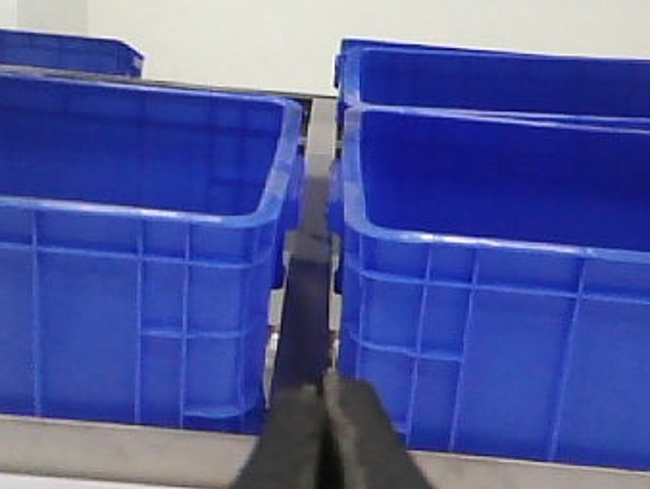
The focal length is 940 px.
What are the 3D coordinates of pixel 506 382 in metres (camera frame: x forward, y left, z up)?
(0.594, -0.112, -0.085)

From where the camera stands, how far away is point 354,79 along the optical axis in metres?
0.990

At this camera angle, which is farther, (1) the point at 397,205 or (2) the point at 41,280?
(1) the point at 397,205

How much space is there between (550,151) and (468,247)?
321 mm

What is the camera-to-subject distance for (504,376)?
59.2 centimetres

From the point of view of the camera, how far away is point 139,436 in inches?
23.70

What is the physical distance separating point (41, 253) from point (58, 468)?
0.142 m

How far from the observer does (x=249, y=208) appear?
86.1 centimetres

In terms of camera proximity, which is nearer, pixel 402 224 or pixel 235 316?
pixel 235 316

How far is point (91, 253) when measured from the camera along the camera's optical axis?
0.567 m

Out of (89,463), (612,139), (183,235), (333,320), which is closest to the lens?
(183,235)

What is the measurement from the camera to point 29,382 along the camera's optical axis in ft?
1.985

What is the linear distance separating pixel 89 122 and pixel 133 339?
0.318 metres

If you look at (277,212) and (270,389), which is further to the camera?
(270,389)

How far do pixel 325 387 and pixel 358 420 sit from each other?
0.012 meters

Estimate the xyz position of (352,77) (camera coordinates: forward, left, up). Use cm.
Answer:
(99.8, -3.0, 17.7)

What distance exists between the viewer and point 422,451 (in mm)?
606

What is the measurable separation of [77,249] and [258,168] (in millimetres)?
305

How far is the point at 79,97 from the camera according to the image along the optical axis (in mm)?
837

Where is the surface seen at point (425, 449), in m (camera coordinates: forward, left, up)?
(0.613, -0.064, -0.130)

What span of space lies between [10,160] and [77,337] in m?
0.325

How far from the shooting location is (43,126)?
2.776 feet

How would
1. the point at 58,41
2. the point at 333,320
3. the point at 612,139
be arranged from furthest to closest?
the point at 58,41
the point at 612,139
the point at 333,320
